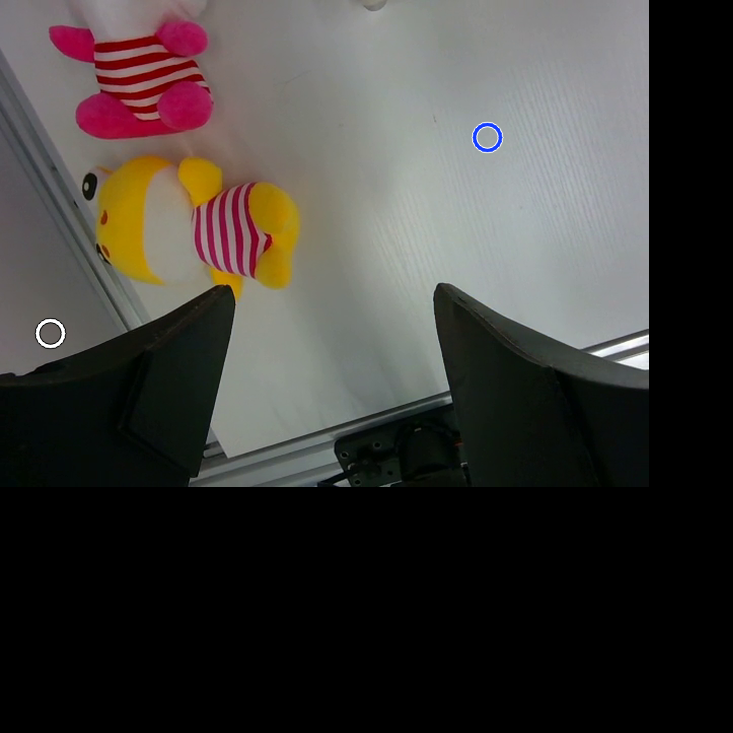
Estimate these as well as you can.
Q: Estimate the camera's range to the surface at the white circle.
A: 401mm
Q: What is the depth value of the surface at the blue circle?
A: 360mm
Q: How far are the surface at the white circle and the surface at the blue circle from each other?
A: 471mm
